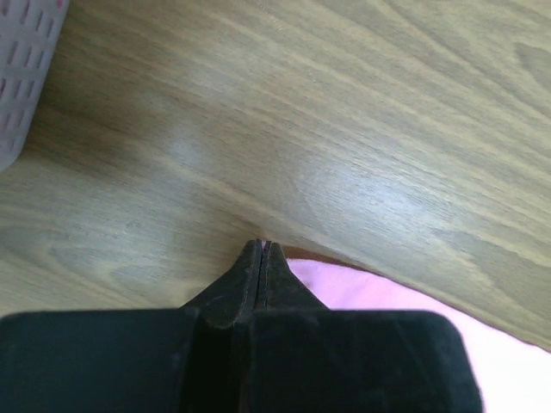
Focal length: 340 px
Please report the distance between the lens and pixel column 331, row 96.
Answer: 15.0 centimeters
In the actual world, pixel column 187, row 17 is how far from pixel column 488, row 71?
Answer: 13.8 centimeters
From where this photo was taken, how far away is pixel column 72, row 253?
Answer: 15.1 centimeters
Next: pixel column 286, row 305 or pixel column 413, row 274, which is closer to the camera?
Answer: pixel column 286, row 305
Is it the case that pixel column 187, row 17 lies farther from the camera than pixel column 488, row 71? Reply YES or NO.
Answer: NO
Length of the straight line joining pixel column 331, row 96 and pixel column 72, row 253?
Answer: 13.6 centimeters
What's the as-the-crow-flies distance from pixel column 286, row 305 to pixel column 70, row 101?
Answer: 12.4 centimeters
